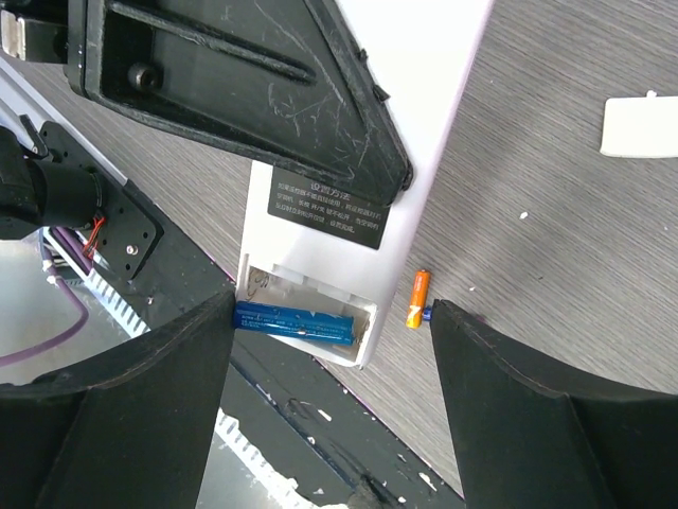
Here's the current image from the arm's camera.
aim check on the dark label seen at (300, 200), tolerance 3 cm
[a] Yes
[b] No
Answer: [b]
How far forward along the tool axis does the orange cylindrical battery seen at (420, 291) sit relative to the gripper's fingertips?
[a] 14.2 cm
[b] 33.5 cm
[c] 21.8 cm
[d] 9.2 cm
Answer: [d]
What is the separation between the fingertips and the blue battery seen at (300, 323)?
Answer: 1.7 cm
